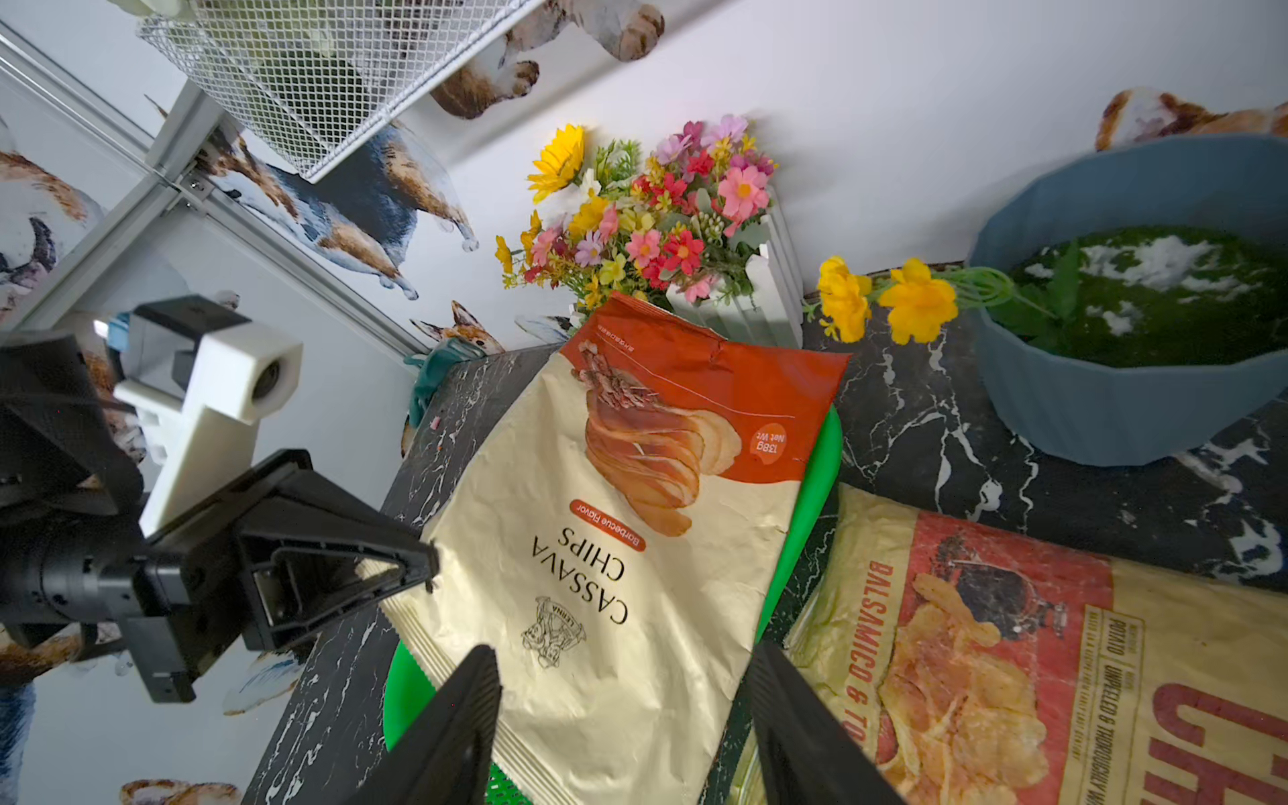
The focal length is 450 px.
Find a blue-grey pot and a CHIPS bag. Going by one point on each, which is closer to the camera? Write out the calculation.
Blue-grey pot: pixel (1097, 414), depth ≈ 22.6 cm
CHIPS bag: pixel (606, 532), depth ≈ 27.1 cm
Comparison: 22.6 < 27.1
Closer to the camera: blue-grey pot
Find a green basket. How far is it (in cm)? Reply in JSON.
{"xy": [409, 689], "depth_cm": 38.2}
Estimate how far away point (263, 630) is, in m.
0.214
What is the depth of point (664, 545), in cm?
27.4
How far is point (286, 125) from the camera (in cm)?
31.6
